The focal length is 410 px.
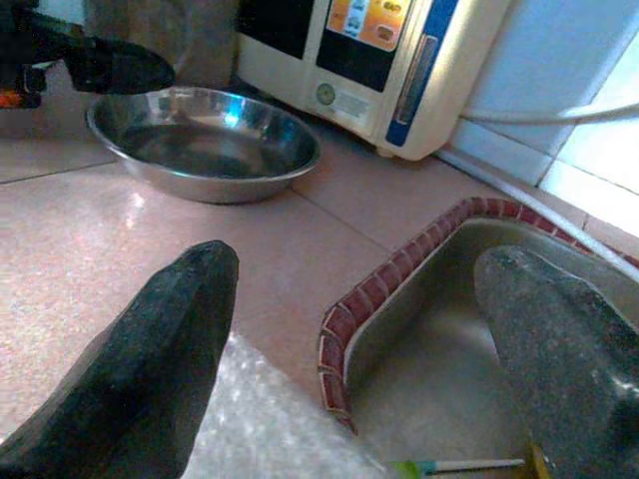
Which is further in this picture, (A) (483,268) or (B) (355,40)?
(B) (355,40)

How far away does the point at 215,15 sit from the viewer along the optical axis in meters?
0.356

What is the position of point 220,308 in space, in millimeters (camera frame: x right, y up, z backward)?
(-21, -16, -84)

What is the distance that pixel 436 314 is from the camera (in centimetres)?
39.2

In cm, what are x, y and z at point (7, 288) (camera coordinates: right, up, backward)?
(-14.0, -2.6, -17.7)

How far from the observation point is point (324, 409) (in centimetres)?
16.2

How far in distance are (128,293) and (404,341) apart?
0.834 ft

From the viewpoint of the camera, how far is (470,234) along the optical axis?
0.362 m

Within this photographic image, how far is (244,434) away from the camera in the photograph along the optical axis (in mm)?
122

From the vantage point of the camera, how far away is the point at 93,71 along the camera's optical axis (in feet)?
0.740

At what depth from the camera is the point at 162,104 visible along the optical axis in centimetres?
31.9

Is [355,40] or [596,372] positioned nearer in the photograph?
[596,372]

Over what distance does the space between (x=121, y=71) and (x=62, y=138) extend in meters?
0.087

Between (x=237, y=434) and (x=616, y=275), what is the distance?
356 mm

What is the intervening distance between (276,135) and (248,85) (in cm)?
12.7

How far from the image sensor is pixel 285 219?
0.271 meters

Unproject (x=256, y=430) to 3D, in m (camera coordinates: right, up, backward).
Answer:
(-0.020, -0.062, -0.123)

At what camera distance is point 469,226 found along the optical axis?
1.177 feet

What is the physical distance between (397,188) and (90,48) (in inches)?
9.52

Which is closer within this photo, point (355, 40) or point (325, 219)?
point (325, 219)

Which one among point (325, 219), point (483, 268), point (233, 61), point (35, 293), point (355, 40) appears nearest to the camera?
point (483, 268)

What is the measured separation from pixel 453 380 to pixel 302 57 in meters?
0.330

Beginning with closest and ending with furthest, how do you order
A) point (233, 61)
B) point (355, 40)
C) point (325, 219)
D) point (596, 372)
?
point (596, 372), point (325, 219), point (355, 40), point (233, 61)
